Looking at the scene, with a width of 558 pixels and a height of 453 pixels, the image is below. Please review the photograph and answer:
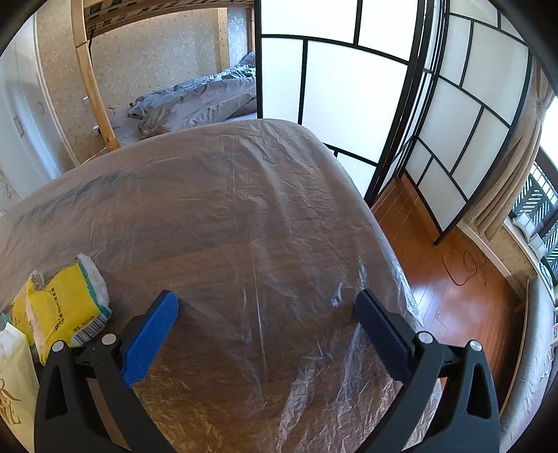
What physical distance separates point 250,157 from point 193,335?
0.161 m

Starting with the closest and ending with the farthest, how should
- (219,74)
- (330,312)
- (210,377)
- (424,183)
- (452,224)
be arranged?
(210,377), (330,312), (452,224), (424,183), (219,74)

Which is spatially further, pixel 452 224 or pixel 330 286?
pixel 452 224

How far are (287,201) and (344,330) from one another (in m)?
0.101

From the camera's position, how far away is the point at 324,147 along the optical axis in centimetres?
20.6

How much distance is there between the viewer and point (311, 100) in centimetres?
85.6

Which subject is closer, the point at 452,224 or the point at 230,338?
the point at 230,338

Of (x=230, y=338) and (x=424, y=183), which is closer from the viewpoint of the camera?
(x=230, y=338)

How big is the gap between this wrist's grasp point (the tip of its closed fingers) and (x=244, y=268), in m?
0.023

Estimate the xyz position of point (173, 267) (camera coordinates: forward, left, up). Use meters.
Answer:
(0.131, 0.063, -0.020)

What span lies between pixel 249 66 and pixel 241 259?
8.773 feet

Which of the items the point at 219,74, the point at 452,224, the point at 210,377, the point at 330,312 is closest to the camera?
the point at 210,377

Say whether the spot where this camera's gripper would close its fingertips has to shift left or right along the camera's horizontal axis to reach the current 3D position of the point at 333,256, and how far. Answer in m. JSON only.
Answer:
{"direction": "right", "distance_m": 0.041}

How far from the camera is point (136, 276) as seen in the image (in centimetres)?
12.7

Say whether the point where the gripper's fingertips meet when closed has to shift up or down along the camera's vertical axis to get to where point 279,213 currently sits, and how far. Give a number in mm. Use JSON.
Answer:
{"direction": "up", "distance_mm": 53}

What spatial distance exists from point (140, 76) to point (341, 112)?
224.6 centimetres

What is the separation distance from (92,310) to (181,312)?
0.059 meters

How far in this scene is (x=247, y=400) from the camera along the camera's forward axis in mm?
87

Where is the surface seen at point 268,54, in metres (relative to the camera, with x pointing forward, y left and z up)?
(0.743, 0.003, 0.857)

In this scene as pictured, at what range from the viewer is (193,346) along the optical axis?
4.07 inches

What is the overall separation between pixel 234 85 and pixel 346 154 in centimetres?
110.6

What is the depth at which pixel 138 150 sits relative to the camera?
0.714ft

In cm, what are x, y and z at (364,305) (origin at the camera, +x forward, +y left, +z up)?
(10.1, -5.0, -3.6)

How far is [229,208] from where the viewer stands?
0.159 metres

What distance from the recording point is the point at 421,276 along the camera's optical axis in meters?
1.014

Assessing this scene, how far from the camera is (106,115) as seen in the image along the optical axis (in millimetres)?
699

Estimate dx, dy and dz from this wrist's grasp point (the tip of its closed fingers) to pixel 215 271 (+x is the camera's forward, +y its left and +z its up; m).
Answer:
(0.001, 0.035, 0.014)
